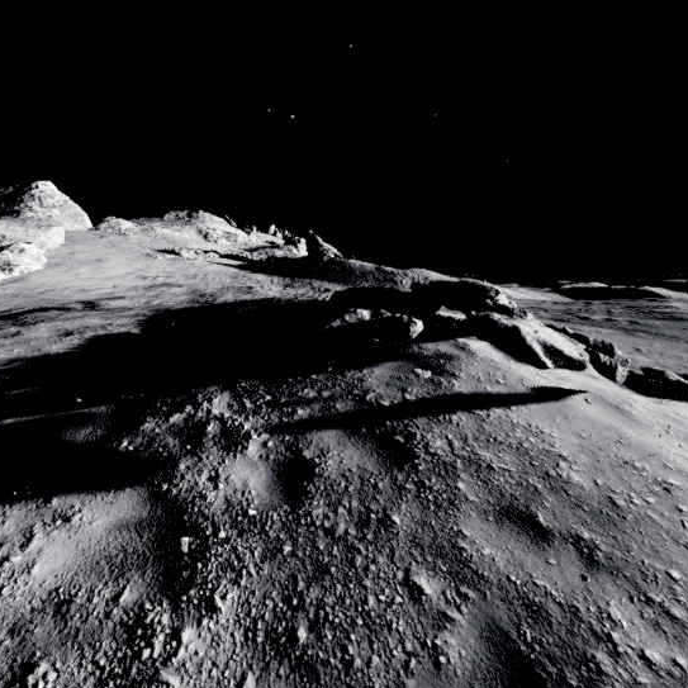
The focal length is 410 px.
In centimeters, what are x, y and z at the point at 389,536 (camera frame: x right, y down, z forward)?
(36, 149, 322)

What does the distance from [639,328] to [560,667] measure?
13870 mm

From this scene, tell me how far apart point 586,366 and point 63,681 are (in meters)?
4.72

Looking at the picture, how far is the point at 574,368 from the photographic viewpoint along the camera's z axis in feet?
13.9

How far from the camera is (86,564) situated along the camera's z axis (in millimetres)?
2807

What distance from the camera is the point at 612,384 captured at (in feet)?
20.5

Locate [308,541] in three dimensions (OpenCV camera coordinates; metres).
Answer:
(-0.27, 1.51, 3.19)

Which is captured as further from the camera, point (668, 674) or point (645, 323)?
point (645, 323)

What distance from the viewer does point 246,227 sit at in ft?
208

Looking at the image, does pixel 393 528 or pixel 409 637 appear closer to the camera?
pixel 409 637

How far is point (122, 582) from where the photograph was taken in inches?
108

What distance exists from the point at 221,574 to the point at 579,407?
4420 mm

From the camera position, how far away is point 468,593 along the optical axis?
110 inches

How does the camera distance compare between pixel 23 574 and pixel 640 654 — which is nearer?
pixel 640 654

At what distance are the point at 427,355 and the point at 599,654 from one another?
14.7ft

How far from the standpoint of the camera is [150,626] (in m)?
2.51

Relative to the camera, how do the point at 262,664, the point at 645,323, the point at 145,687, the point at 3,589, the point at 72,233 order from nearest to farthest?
1. the point at 145,687
2. the point at 262,664
3. the point at 3,589
4. the point at 645,323
5. the point at 72,233

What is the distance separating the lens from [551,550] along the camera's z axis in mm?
3081

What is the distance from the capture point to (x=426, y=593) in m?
2.79

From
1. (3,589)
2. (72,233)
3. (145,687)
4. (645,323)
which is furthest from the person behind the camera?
(72,233)

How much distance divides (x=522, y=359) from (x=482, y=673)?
8.82 ft

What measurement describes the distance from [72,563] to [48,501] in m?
0.69

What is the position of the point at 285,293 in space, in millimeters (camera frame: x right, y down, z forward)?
(-4201, -3745, 29360)
